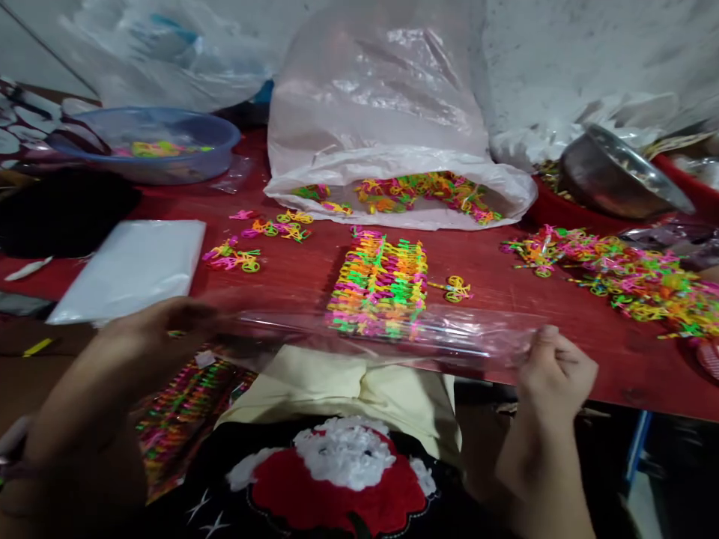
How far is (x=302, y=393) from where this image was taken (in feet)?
1.259

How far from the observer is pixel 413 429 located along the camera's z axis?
37.5 centimetres

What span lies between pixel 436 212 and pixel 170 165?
26.12 inches

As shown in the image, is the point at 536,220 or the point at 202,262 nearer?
the point at 202,262

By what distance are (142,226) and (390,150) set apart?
52.0 cm

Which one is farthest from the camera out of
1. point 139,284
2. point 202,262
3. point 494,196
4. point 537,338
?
point 494,196

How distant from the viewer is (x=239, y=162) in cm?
70.9

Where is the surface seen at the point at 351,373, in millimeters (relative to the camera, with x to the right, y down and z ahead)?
(-14, 262, 449)

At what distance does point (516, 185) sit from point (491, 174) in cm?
10.9

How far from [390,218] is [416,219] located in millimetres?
72

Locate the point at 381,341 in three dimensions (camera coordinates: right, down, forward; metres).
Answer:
(0.026, 0.110, 0.268)

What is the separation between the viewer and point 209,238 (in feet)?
1.673

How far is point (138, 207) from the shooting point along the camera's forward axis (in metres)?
0.558

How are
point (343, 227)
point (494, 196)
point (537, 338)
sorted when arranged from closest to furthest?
point (537, 338) → point (343, 227) → point (494, 196)

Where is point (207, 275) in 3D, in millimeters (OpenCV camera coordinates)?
(-276, 15, 444)

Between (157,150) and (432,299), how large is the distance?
905 mm

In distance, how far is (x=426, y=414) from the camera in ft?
1.273

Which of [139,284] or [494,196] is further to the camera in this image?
[494,196]

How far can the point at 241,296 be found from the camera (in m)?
0.412

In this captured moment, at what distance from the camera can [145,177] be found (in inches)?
22.02

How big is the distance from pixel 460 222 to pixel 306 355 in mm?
565

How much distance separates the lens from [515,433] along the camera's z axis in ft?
0.866

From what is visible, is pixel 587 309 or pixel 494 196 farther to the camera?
pixel 494 196
